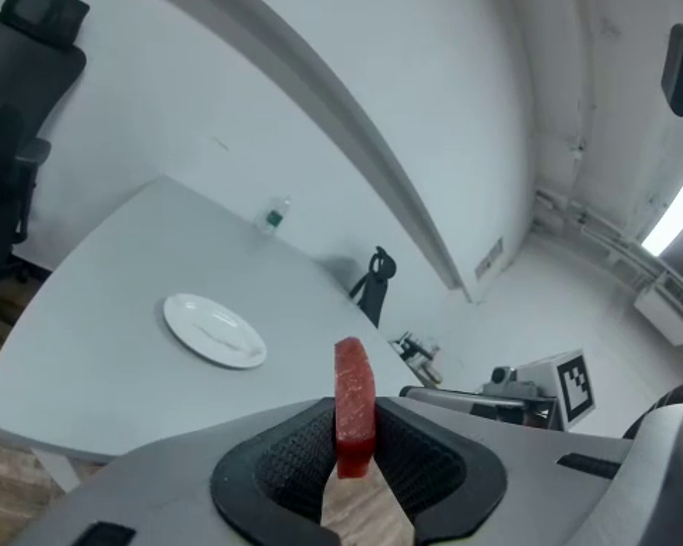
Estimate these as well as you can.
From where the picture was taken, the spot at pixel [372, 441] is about 8.2 centimetres away.
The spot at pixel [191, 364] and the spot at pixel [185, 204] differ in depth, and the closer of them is the spot at pixel [191, 364].
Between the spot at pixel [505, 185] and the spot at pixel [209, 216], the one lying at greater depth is the spot at pixel [505, 185].
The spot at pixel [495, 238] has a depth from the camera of 208.3 centimetres.
